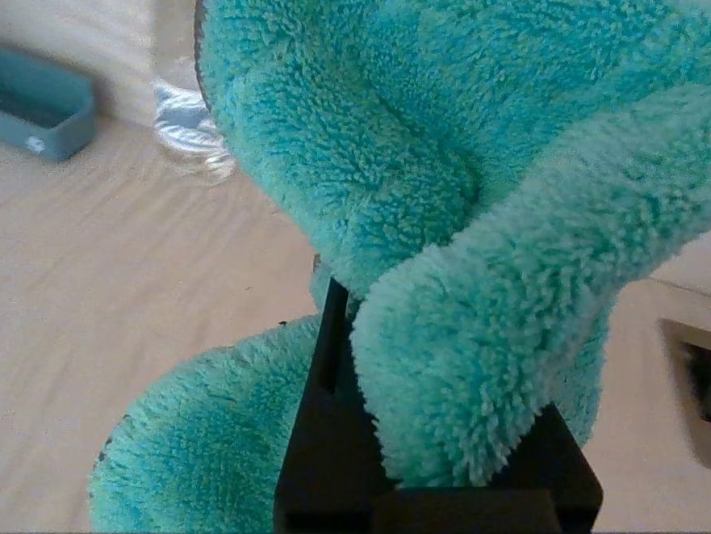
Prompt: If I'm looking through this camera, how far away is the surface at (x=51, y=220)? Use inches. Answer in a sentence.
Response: The z-distance from the camera to the surface at (x=51, y=220) is 14.8 inches.

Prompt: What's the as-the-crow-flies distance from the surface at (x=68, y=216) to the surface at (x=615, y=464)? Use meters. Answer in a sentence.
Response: The Euclidean distance from the surface at (x=68, y=216) to the surface at (x=615, y=464) measures 0.417 meters.

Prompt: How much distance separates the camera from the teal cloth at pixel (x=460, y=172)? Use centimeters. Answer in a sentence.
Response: Seen from the camera, the teal cloth at pixel (x=460, y=172) lies at a depth of 9.8 centimeters.

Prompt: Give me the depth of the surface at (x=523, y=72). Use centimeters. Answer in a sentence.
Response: The surface at (x=523, y=72) sits 9.0 centimeters from the camera.

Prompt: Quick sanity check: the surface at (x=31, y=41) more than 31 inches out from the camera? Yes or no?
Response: no

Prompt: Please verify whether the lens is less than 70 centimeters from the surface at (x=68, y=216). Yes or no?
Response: yes

